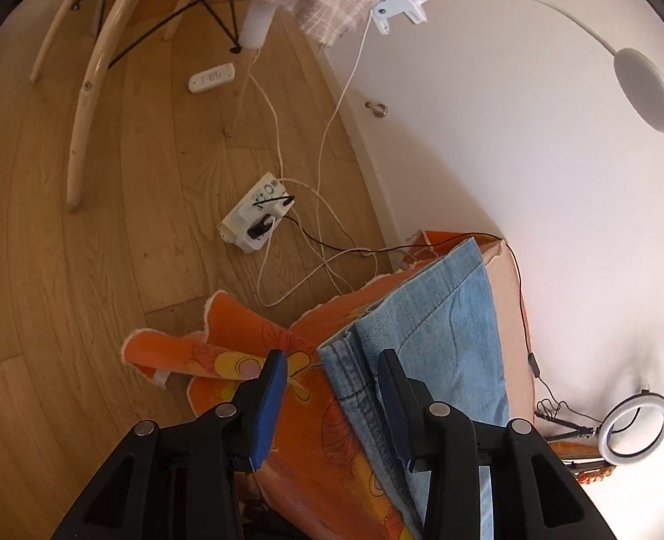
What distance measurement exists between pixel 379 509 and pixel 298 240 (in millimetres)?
525

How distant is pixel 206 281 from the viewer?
437mm

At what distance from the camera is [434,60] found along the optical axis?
595mm

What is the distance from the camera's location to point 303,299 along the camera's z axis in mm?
570

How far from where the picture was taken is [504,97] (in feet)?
1.67

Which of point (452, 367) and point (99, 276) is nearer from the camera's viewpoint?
point (452, 367)

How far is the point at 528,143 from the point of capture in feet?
1.65

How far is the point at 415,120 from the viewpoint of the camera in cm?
69.0

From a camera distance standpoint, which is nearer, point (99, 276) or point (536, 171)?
point (99, 276)

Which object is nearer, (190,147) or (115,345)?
(115,345)

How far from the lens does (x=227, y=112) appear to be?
0.53 meters

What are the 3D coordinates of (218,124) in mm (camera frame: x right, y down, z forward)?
(-240, -313, 512)

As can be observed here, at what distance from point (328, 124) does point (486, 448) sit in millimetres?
871

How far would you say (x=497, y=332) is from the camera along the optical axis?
291mm

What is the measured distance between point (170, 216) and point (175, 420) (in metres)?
0.33

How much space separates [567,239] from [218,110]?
84.7 centimetres

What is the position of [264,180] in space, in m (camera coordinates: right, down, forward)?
(-0.136, -0.180, 0.535)

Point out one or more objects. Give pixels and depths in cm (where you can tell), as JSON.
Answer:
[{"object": "pants", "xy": [352, 373], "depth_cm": 12.8}, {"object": "wooden floor", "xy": [86, 264]}, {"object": "power strip", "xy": [256, 214], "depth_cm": 44.5}]
